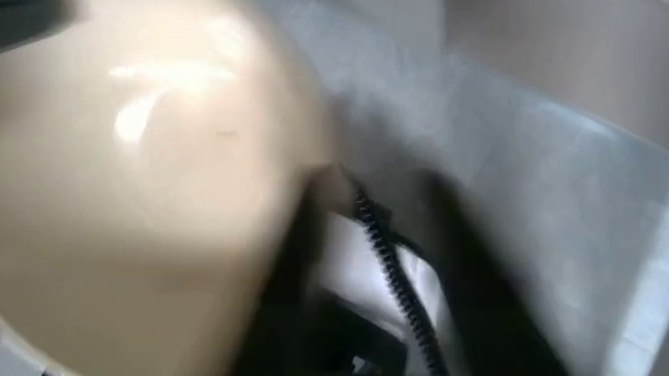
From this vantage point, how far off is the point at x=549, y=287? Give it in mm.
around 593 mm
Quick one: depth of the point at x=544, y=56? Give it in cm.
around 48.0 cm
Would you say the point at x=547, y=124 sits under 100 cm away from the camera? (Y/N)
Y
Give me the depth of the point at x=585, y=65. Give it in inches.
around 18.4 in
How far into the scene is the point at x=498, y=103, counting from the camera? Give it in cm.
around 61.1 cm
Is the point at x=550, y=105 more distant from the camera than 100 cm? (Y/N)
N
